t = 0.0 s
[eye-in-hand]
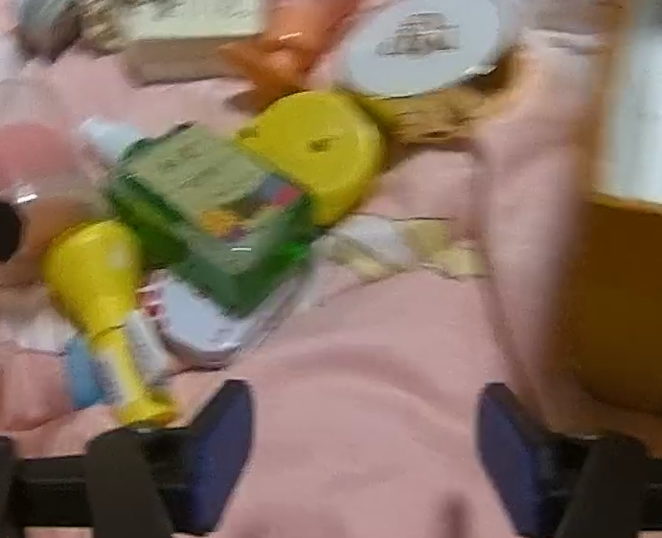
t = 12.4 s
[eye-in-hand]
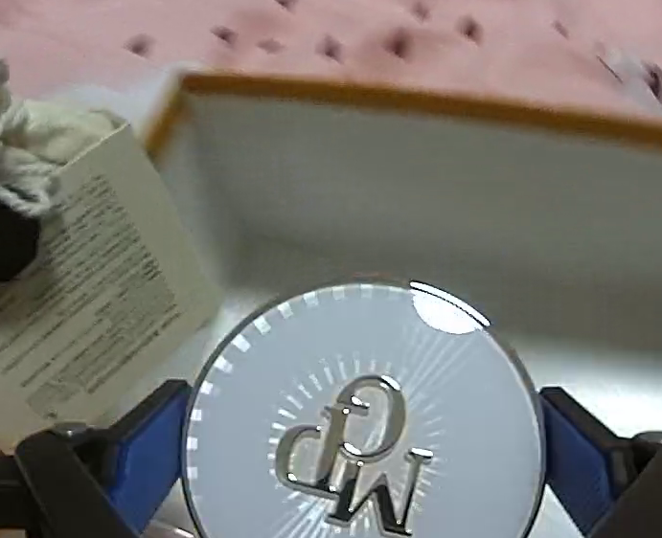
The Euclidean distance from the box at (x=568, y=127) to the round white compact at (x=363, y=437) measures 148 millimeters.
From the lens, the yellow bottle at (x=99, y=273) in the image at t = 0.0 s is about 258 millimeters away.
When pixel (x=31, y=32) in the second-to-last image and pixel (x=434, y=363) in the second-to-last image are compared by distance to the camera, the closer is pixel (x=434, y=363) in the second-to-last image.
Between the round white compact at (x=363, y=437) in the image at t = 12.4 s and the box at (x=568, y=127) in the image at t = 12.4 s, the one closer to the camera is the round white compact.
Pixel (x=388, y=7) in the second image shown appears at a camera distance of 441 millimeters.
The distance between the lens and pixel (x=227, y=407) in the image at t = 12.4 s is 132 millimeters.
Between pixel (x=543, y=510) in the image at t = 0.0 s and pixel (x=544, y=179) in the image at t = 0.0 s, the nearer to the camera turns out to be pixel (x=543, y=510) in the image at t = 0.0 s.
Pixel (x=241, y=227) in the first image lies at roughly 247 millimeters from the camera.
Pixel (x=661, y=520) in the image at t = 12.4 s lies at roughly 73 millimeters from the camera.
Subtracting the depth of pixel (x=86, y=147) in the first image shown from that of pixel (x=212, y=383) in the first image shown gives -38 millimeters.
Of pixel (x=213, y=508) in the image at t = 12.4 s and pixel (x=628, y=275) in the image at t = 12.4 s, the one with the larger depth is pixel (x=628, y=275) in the image at t = 12.4 s.
